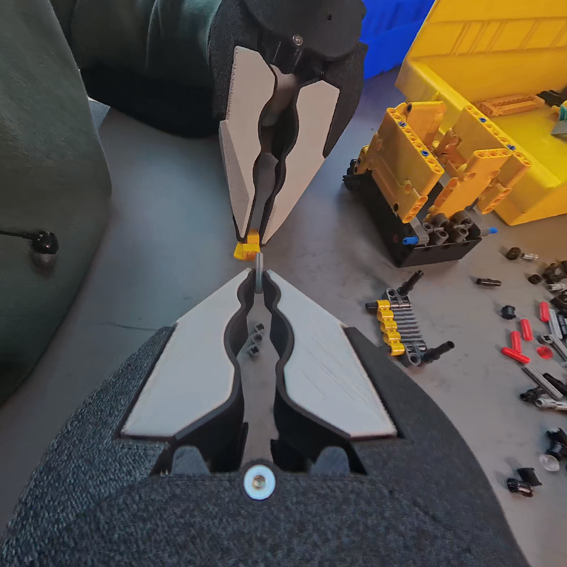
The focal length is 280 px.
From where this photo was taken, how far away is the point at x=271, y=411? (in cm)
15.9 centimetres

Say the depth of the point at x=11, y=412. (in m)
0.138 metres

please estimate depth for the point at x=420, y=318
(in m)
0.208 metres

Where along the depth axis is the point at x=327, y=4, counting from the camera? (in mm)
171 millimetres

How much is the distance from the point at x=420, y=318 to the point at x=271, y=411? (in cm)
12.5 centimetres

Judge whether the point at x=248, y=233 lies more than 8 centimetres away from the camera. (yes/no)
Yes

